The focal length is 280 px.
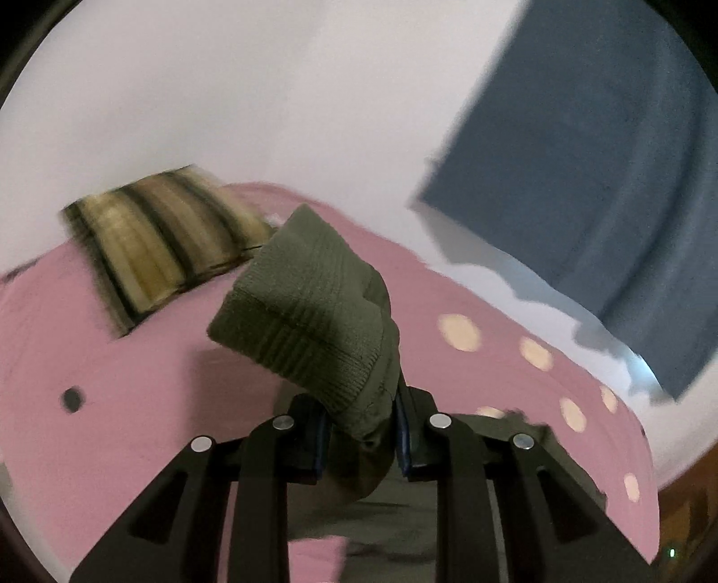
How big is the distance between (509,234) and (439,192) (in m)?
0.230

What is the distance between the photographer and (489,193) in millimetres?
627

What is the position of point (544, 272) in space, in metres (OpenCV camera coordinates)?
(0.517, -0.085, 0.653)

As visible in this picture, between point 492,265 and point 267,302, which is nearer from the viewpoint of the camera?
point 267,302

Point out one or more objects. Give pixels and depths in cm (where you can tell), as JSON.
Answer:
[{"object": "white wall", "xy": [269, 90], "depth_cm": 66.1}, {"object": "pillow", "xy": [157, 242], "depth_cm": 33.4}, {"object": "blue curtain", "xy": [606, 180]}]

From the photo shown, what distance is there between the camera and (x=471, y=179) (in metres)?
0.644

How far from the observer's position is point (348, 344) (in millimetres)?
81

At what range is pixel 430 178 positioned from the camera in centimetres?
73.0

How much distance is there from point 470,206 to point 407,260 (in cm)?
23.7

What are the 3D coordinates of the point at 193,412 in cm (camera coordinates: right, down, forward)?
(-19.3, 12.6, 25.6)

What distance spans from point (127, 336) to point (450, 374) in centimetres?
52.3

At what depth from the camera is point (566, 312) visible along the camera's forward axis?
75.6cm

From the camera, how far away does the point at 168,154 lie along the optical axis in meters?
0.520

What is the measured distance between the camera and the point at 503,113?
51.0cm

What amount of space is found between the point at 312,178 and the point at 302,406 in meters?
0.944

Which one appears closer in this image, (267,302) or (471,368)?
(267,302)

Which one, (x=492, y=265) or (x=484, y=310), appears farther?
(x=492, y=265)

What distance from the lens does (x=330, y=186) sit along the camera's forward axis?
2.886 ft
